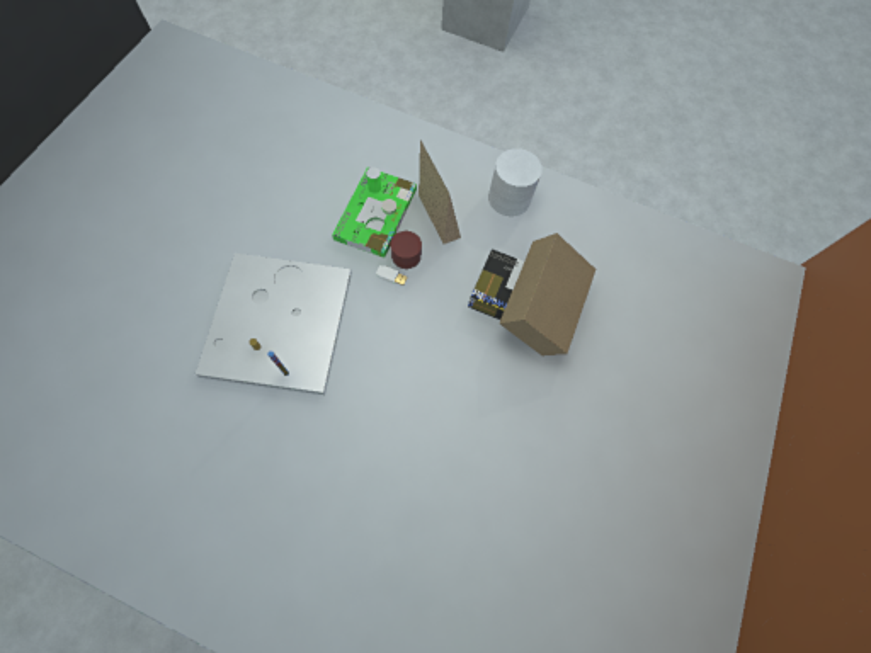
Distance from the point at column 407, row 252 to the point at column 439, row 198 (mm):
76 millimeters
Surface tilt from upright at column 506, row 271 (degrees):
90°
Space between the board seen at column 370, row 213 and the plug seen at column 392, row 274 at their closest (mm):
15 millimeters
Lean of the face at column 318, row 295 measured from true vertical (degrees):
90°
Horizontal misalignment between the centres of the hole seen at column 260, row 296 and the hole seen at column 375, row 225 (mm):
168 millimeters
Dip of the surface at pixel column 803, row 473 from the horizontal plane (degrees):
90°
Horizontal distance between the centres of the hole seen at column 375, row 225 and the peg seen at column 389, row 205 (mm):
32 millimeters
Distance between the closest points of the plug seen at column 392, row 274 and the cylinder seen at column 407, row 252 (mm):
8 millimeters
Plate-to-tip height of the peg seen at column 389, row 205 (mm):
7 millimeters
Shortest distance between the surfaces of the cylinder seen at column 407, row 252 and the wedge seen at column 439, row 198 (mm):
32 millimeters
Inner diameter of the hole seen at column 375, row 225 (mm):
27 millimeters
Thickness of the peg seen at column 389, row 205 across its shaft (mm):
19 millimeters
